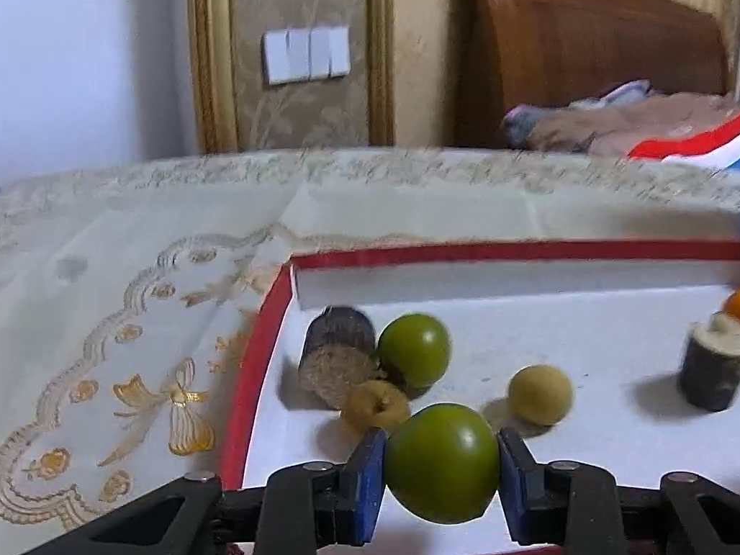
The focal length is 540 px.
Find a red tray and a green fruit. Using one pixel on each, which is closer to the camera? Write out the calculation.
Red tray: pixel (245, 402), depth ~ 19.8 cm
Green fruit: pixel (443, 463), depth ~ 13.1 cm
Compare the depths: 13.1 < 19.8
Answer: green fruit
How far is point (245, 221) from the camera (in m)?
0.425
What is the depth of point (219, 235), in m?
0.398
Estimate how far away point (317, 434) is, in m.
0.223
